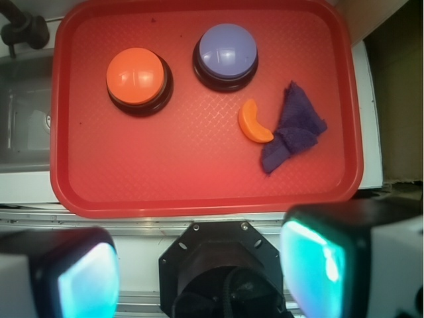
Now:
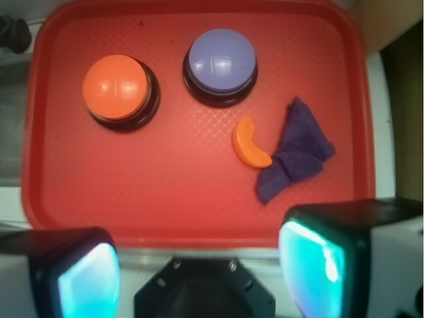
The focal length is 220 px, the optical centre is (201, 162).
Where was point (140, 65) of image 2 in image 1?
[156, 57]
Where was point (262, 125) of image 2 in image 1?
[263, 107]
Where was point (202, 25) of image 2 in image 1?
[207, 21]
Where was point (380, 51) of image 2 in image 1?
[363, 39]
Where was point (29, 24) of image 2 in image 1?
[47, 21]
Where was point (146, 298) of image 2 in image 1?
[169, 260]
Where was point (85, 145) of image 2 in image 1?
[108, 129]
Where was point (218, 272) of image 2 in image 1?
[232, 233]
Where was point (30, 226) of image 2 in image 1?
[58, 206]
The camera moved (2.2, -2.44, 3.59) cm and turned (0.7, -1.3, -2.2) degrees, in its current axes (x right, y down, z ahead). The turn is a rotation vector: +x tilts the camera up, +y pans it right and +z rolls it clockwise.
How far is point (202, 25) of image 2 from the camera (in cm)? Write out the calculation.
In image 1: (207, 21)
Lens distortion: too large to triangulate
Depth ≈ 26.5 cm
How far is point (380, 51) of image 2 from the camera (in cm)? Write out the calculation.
In image 1: (363, 39)
Lens distortion: too large to triangulate
Depth ≈ 26.9 cm
